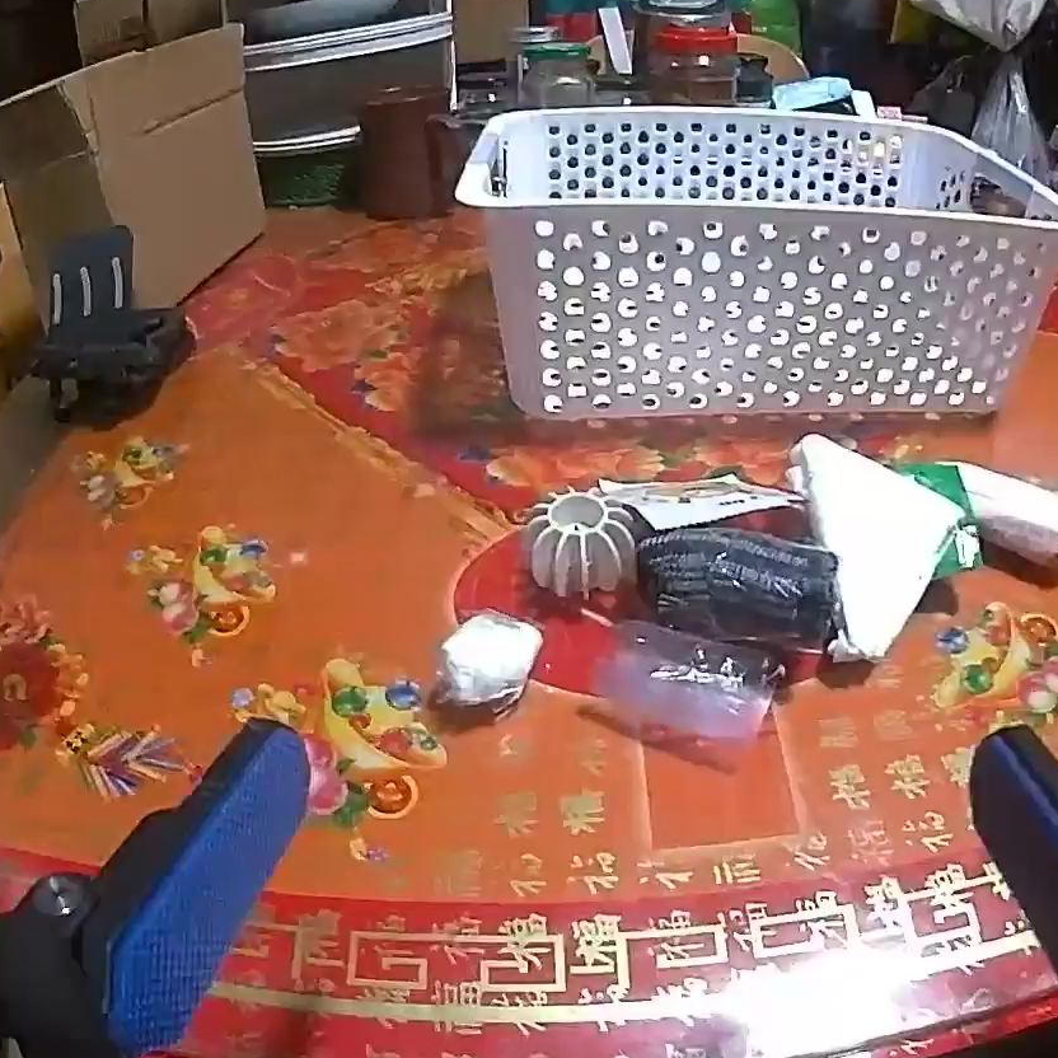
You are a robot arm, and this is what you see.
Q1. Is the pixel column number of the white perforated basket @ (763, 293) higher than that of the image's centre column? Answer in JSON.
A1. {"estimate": "yes"}

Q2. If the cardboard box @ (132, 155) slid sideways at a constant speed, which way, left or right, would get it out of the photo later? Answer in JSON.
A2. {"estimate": "right"}

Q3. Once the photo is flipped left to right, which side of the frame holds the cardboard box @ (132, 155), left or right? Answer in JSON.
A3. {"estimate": "right"}

